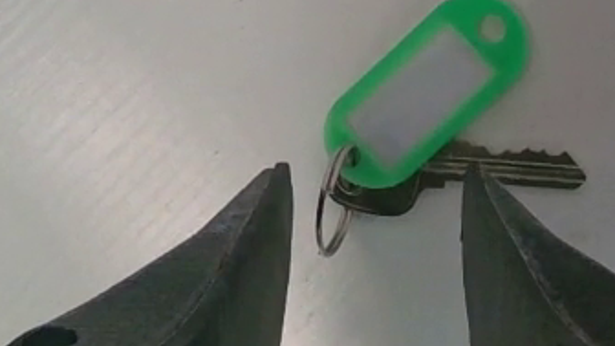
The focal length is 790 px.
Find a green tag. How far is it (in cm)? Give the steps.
Position in the image: (453, 64)
Edges: (390, 52), (461, 128)
Size in the image = √((461 − 390)² + (128 − 52)²) = 104 px
True size ≈ 2.2 cm
Depth = focal length × true size ÷ size in the image = 790 × 2.2 ÷ 104 = 16.7 cm
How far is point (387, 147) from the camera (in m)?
0.167
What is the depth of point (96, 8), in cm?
18.0
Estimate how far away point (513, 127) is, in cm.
16.4
